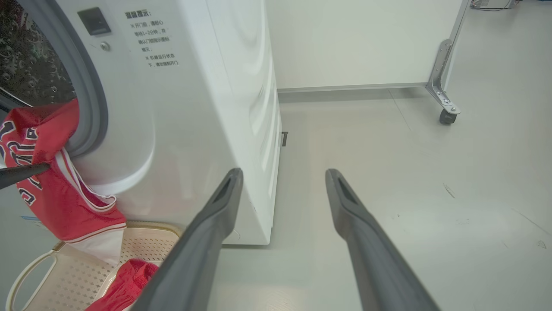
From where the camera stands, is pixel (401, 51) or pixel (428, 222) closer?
pixel (428, 222)
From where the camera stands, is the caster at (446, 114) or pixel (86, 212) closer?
pixel (86, 212)
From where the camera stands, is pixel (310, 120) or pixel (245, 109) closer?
pixel (245, 109)
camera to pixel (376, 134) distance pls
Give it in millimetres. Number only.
717
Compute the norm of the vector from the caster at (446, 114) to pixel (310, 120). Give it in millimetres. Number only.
452
